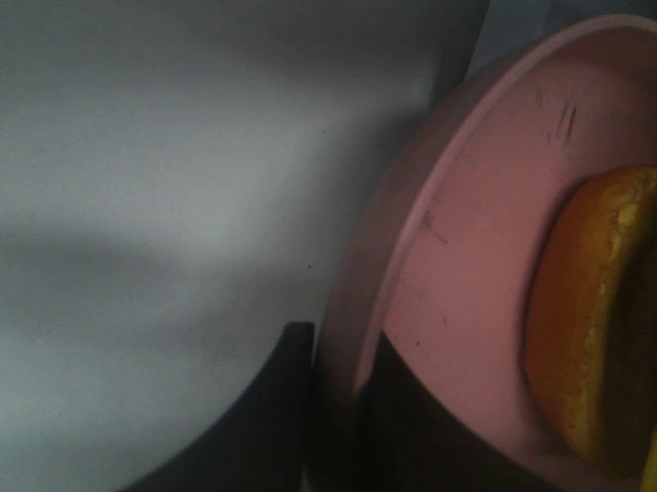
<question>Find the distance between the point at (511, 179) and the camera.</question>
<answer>143 millimeters</answer>
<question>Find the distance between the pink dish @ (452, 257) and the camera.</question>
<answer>135 millimeters</answer>
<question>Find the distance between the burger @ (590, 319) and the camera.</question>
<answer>136 millimeters</answer>
